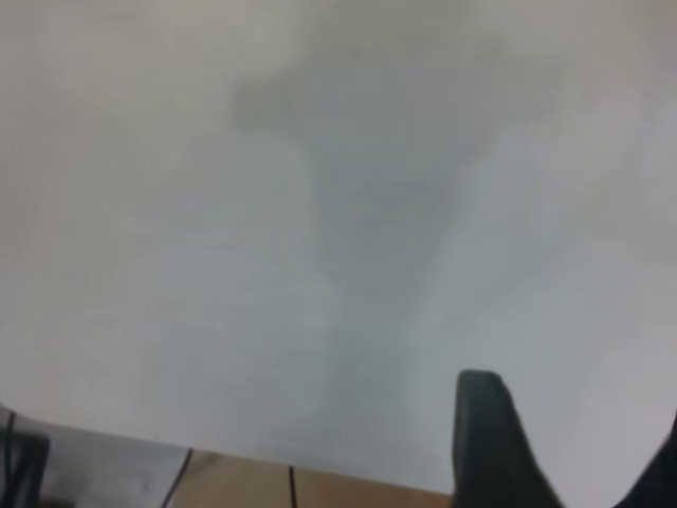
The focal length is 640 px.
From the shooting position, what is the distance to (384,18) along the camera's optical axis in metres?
0.284

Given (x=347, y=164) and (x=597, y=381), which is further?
(x=597, y=381)

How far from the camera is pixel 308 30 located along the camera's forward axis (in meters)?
0.283

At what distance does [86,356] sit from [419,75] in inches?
8.85

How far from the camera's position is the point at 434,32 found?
0.290m

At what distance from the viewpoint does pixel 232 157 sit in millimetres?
306

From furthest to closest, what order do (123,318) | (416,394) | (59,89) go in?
(416,394), (123,318), (59,89)

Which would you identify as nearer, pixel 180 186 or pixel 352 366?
pixel 180 186

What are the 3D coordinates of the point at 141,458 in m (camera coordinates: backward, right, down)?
(-0.430, -0.127, 0.132)

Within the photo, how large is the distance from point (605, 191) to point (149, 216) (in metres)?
0.233

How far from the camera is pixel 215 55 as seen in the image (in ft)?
0.930

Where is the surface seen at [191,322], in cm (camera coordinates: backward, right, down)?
(-34.5, -7.5, 3.4)

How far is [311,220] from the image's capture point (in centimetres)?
32.6

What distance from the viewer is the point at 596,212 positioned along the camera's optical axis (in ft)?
1.129

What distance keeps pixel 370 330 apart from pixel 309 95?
136 millimetres

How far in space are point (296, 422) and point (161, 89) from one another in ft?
0.674

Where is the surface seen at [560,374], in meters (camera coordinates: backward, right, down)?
(-0.392, 0.137, 0.069)

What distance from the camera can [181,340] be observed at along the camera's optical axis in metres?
0.349

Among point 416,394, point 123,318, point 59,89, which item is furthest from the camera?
point 416,394

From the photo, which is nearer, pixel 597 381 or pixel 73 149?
pixel 73 149

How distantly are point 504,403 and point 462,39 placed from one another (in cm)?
22.3

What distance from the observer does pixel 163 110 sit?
0.959 feet

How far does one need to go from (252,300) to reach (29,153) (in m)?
0.127
